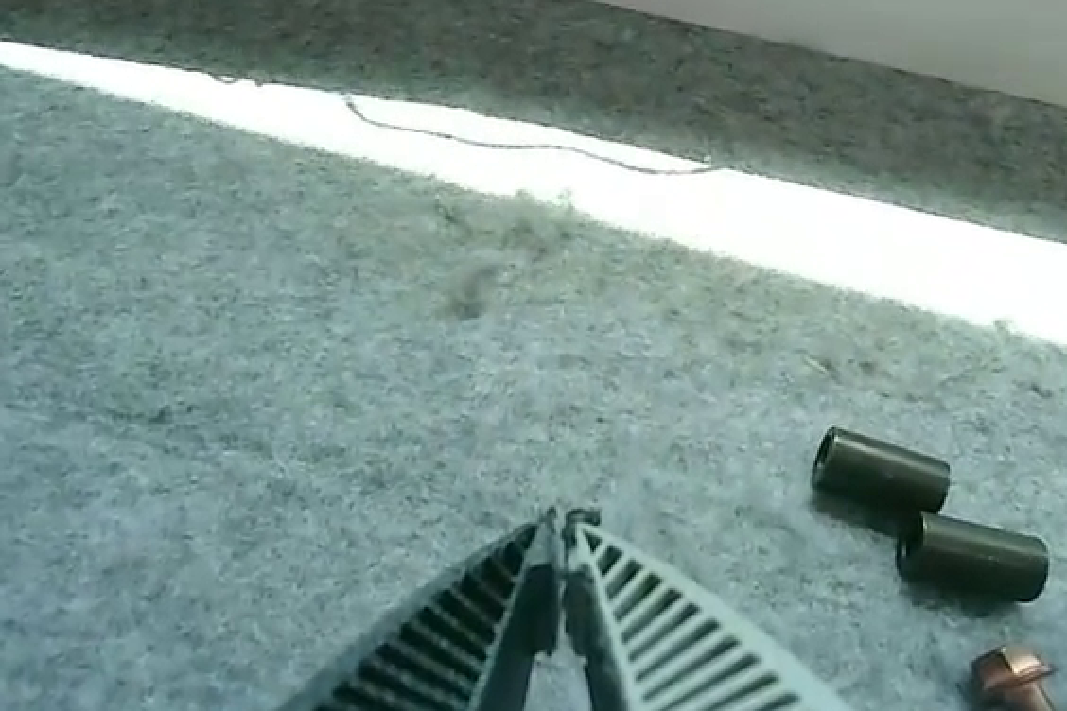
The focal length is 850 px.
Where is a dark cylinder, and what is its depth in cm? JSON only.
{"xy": [956, 554], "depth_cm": 22.4}
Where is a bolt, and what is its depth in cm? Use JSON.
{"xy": [1007, 674], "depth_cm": 20.3}
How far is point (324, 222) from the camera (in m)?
0.29
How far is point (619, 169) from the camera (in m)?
0.34
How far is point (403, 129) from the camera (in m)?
0.33
